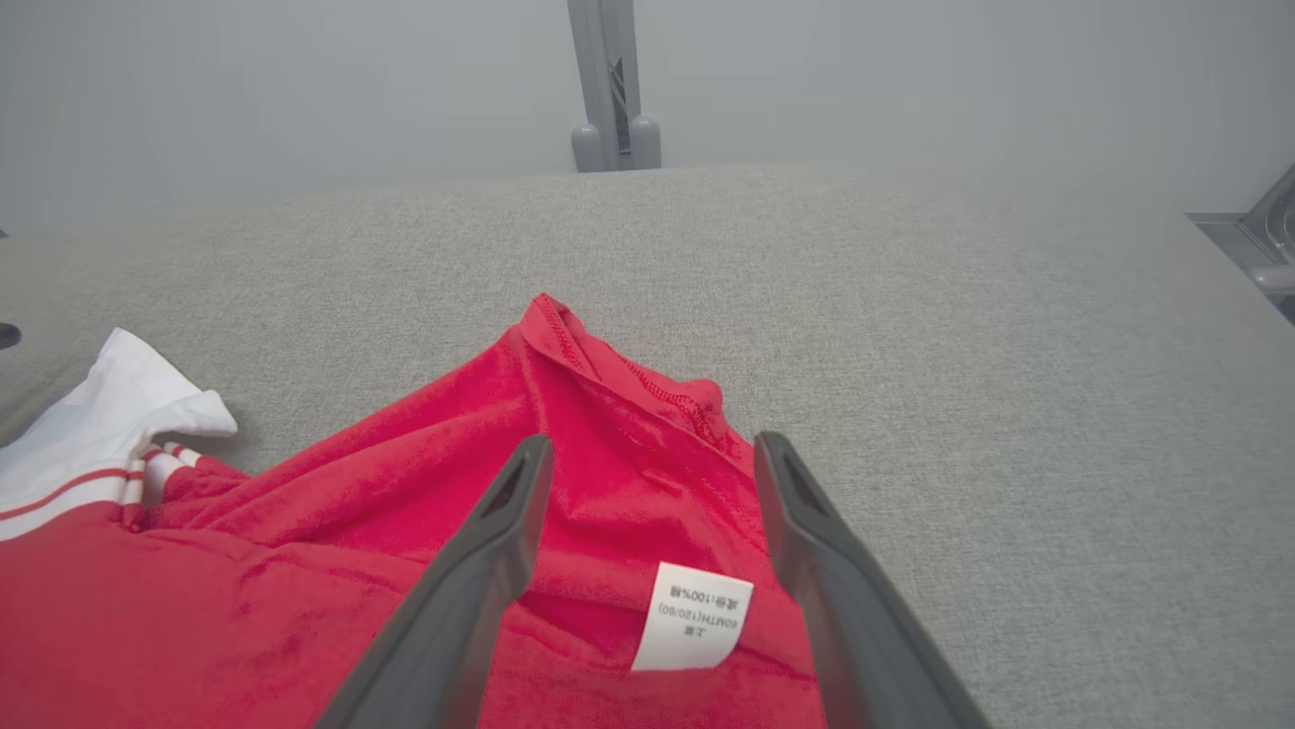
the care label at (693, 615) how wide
2.6 cm

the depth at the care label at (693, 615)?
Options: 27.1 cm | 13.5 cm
13.5 cm

